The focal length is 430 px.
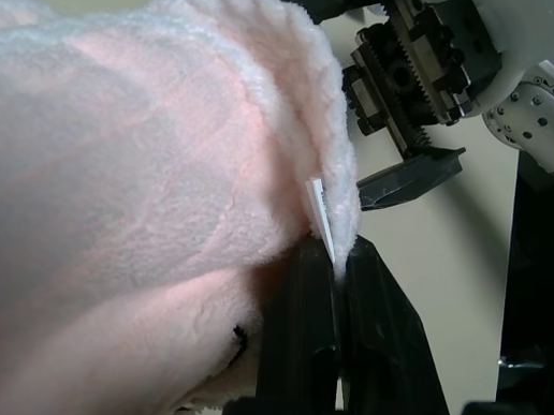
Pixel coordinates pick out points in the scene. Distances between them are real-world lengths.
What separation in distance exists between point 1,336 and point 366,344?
66 mm

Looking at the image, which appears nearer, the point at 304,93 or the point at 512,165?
the point at 304,93

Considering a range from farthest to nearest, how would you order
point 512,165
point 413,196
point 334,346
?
point 512,165 → point 413,196 → point 334,346

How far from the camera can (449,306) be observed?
26.7 centimetres

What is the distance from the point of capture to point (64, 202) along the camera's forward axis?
0.088 m

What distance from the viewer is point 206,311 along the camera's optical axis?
0.097 metres

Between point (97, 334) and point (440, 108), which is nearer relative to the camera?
point (97, 334)

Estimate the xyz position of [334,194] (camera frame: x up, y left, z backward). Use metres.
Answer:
(0.003, -0.013, -0.100)

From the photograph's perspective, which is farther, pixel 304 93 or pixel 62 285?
pixel 304 93

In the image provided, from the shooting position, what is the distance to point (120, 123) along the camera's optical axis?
0.317ft

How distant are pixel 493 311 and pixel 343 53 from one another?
0.217 meters

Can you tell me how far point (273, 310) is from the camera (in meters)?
0.087

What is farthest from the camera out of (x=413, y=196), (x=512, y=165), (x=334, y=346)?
(x=512, y=165)

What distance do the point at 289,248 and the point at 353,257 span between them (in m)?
0.019

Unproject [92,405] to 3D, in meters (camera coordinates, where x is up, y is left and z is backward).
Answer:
(-0.038, 0.036, -0.083)

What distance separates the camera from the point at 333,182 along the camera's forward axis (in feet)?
0.328

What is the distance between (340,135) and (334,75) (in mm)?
15

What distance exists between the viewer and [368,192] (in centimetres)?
16.4

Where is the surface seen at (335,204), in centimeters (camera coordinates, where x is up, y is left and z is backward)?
(0.1, -1.4, -10.0)

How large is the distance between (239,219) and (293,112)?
0.105 feet

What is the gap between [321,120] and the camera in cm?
10.4

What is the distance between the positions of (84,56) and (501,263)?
1.073 feet

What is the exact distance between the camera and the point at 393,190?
16.9 cm
